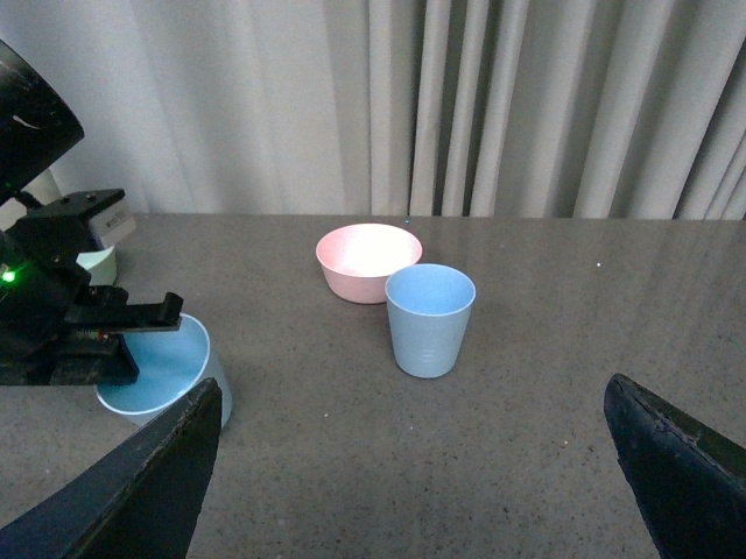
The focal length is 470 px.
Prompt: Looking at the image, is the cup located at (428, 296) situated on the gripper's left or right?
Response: right

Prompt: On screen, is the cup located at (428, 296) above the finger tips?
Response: yes

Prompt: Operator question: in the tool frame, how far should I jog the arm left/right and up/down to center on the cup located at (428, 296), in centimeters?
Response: right by 4.2, down by 15.8

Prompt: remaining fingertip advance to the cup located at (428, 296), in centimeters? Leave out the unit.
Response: 29.6

